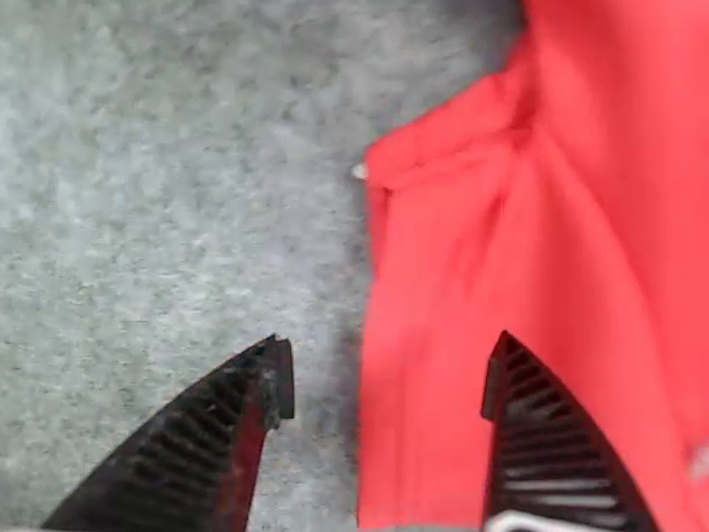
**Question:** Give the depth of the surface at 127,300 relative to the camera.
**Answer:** ~15.2 cm

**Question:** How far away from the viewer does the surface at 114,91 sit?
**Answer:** ~13.0 cm

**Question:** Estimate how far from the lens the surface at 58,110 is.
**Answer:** ~13.1 cm

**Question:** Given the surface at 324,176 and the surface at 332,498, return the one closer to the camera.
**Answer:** the surface at 324,176

